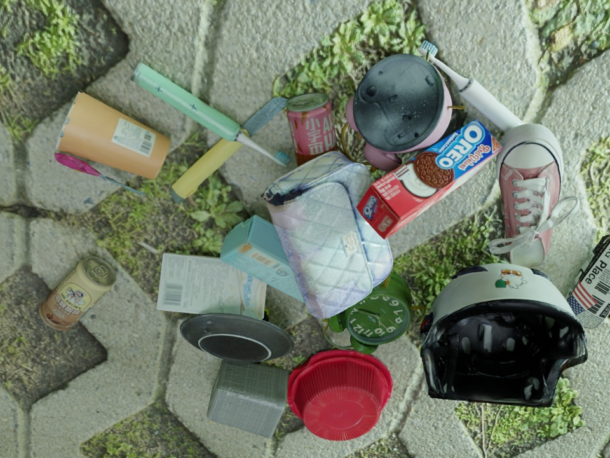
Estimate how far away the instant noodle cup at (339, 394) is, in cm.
101.0
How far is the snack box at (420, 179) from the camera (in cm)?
72.6
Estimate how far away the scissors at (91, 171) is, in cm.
75.1
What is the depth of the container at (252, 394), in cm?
97.4
